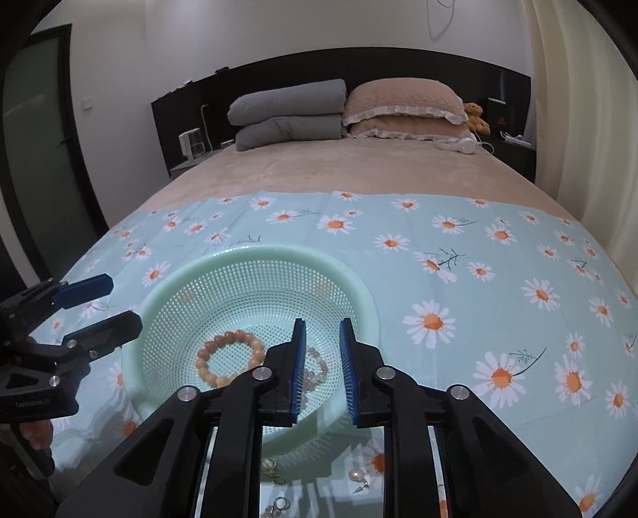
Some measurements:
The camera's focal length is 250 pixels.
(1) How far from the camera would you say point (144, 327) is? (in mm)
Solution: 169 millimetres, roughly.
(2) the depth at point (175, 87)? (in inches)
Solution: Looks like 55.4 inches.
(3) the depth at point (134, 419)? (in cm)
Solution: Depth: 16.1 centimetres.
